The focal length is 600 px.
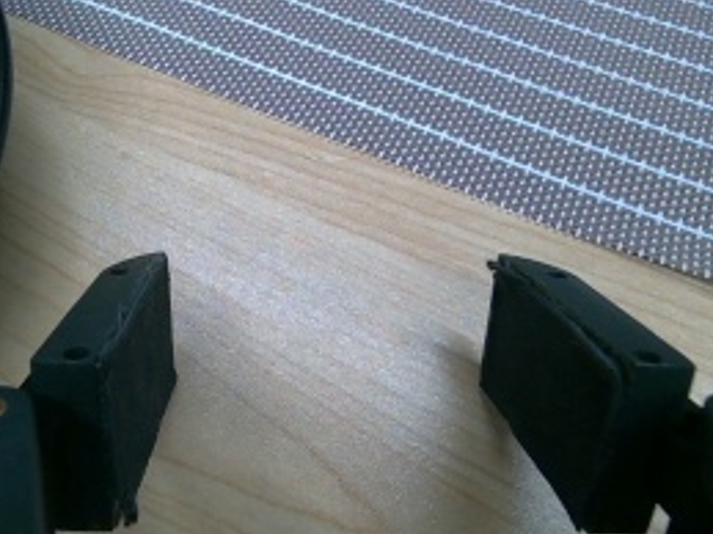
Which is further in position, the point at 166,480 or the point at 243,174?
the point at 243,174

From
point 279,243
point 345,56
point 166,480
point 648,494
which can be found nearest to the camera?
point 648,494

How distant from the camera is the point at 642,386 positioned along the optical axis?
0.069 meters

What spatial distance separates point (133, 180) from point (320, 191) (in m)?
0.040

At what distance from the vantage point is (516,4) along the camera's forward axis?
16.6 centimetres

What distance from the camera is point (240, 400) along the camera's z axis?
0.103m

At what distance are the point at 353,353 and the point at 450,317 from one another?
2.0cm

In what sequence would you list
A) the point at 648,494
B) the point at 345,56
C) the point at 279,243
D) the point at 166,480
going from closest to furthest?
1. the point at 648,494
2. the point at 166,480
3. the point at 279,243
4. the point at 345,56

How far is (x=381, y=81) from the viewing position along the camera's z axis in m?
0.147

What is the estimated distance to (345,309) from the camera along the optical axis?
0.376 feet

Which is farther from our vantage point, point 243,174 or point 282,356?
point 243,174

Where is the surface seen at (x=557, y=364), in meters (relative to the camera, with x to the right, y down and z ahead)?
(0.026, 0.013, 0.081)

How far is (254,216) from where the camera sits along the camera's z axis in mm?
123

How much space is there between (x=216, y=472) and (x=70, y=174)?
0.072m

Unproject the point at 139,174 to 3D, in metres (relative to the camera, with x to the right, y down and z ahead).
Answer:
(-0.047, -0.020, 0.125)

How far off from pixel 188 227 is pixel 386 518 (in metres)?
0.067

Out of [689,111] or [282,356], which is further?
[689,111]

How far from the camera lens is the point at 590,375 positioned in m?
0.074

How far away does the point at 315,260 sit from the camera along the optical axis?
0.392 ft

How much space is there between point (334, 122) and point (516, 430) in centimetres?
7.8

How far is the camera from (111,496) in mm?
65

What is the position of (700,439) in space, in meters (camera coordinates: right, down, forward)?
(0.037, 0.019, 0.068)

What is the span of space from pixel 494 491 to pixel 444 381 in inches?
0.78
